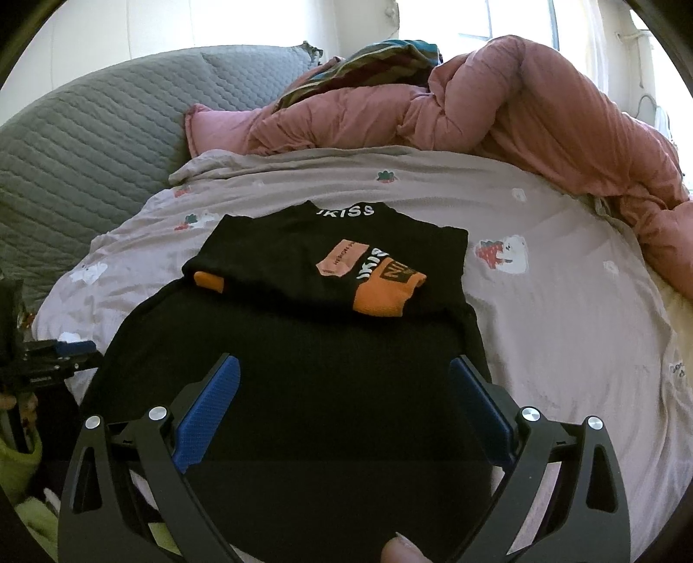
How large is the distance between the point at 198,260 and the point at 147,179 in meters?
0.63

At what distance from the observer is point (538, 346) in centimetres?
20.6

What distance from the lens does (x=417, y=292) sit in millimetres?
268

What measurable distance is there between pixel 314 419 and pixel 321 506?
6.6 centimetres

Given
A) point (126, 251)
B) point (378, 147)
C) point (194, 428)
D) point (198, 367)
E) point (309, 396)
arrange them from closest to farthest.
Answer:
point (194, 428) → point (309, 396) → point (198, 367) → point (126, 251) → point (378, 147)

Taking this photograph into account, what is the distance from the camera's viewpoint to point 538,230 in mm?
347

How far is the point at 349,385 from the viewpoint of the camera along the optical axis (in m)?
0.20

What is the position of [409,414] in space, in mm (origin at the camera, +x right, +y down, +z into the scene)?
(47, 93, 171)

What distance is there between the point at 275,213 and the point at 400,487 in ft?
1.45

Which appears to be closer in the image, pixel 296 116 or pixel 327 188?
pixel 327 188

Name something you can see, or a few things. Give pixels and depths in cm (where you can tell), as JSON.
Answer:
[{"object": "pink duvet", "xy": [498, 104], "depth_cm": 41.6}, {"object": "grey quilted headboard", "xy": [95, 130]}]

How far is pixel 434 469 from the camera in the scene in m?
0.14

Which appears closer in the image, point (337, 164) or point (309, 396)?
point (309, 396)

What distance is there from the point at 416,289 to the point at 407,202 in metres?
0.22

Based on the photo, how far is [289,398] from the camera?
7.48 inches

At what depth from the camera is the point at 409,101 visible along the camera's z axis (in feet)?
1.73

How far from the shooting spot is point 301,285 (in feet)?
0.91

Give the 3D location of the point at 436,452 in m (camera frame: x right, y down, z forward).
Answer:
(0.062, 0.114, 0.146)
